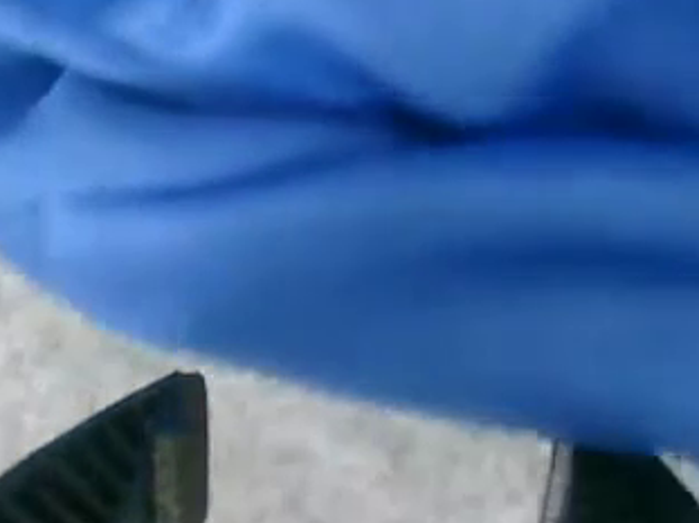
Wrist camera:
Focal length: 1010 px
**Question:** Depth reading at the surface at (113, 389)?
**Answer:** It's about 15.9 cm away.

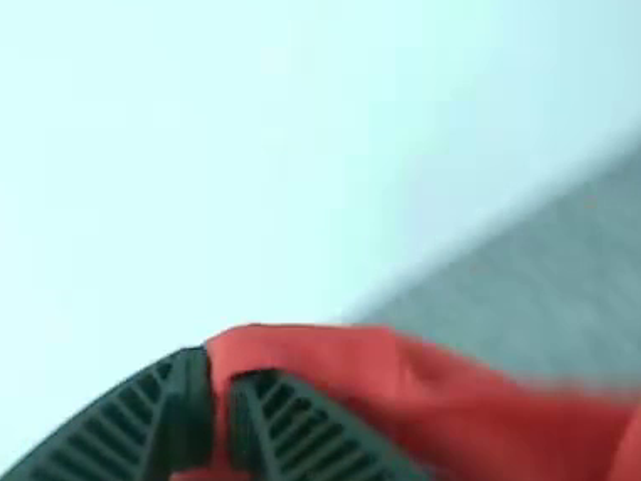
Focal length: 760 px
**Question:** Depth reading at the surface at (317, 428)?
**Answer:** It's about 11.1 cm away.

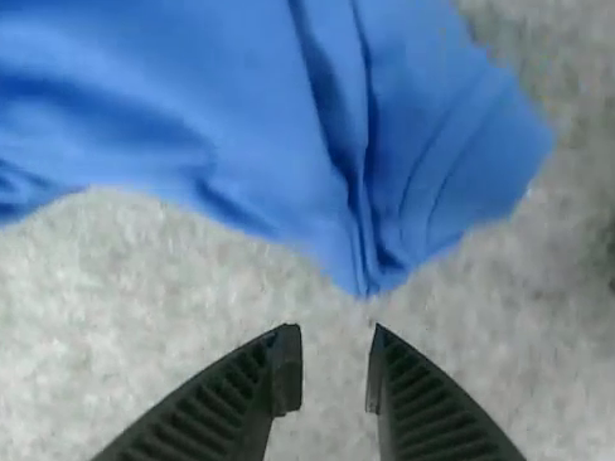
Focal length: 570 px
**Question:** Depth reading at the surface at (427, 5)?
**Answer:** It's about 14.1 cm away.

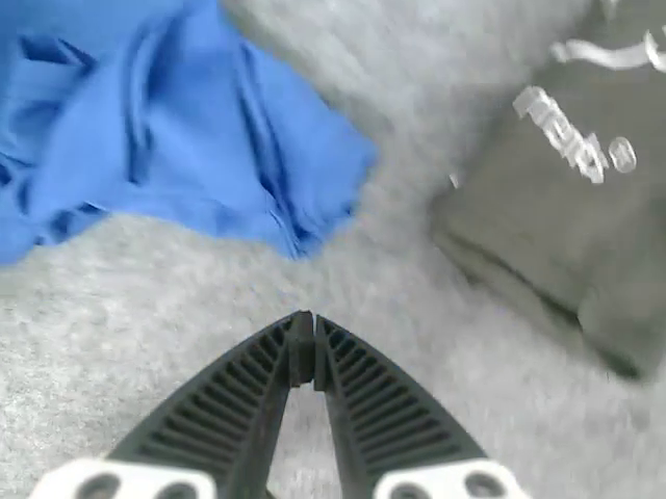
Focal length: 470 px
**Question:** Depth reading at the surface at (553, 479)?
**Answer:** It's about 29.8 cm away.

